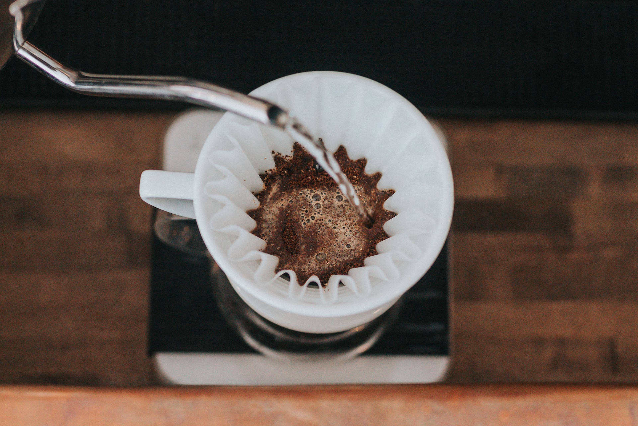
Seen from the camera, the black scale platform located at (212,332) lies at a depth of 37 cm.
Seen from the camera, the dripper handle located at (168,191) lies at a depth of 25 cm.
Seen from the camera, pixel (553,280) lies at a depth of 46 cm.
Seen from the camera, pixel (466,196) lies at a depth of 47 cm.
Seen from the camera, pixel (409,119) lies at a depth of 25 cm.
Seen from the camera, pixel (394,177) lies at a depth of 28 cm.
